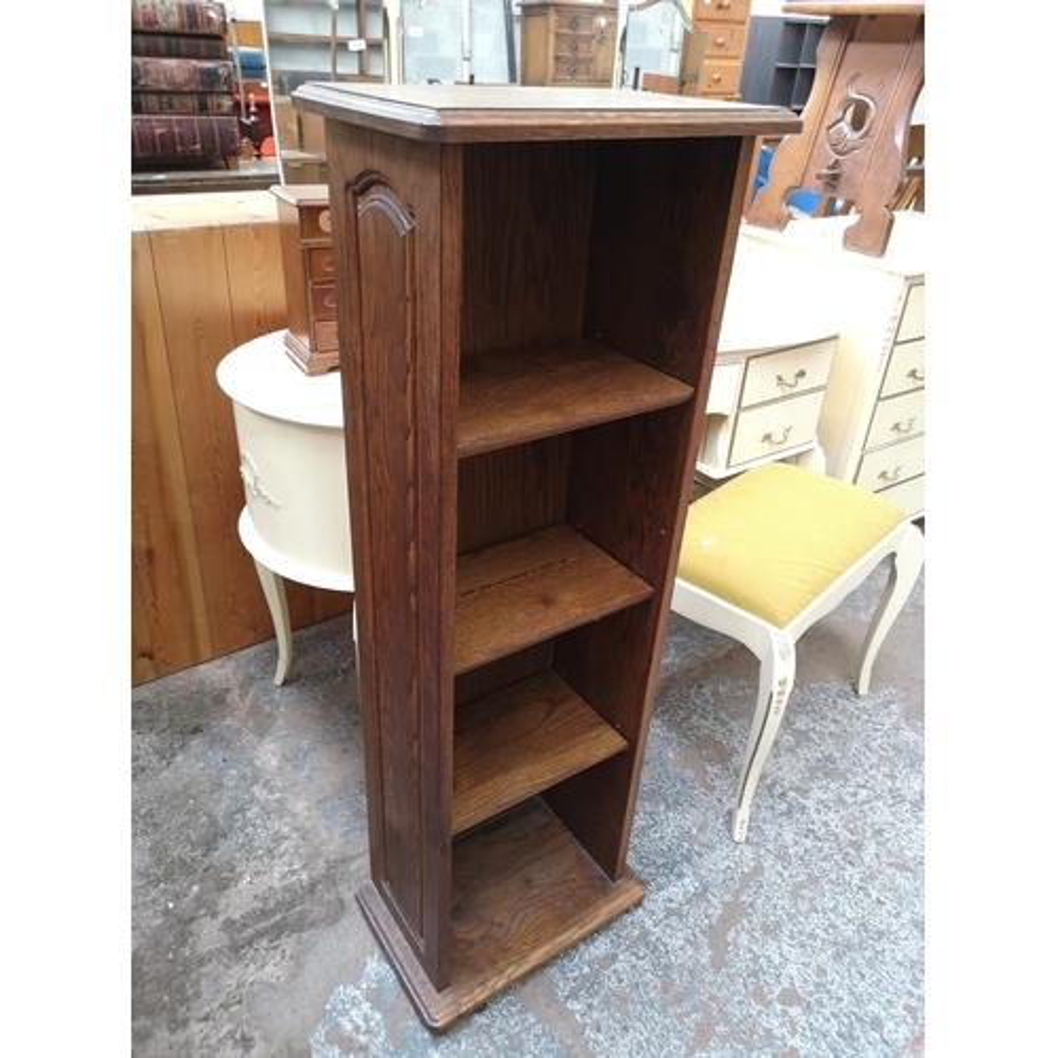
Question: wondering how long the bookcase side panel at (405, 504) is
Give it in feet. Tell me briefly.
Answer: 3.2 ft, roughly.

Question: For this image, determine the depth of the stool seat cushion at (779, 538). Give it in feet. Tell me briefly.
Answer: Depth: 5.9 ft.

Question: What depth would a depth sensor at the camera report for the bookcase side panel at (405, 504), in feet? Tell me briefly.
Answer: Roughly 4.1 ft.

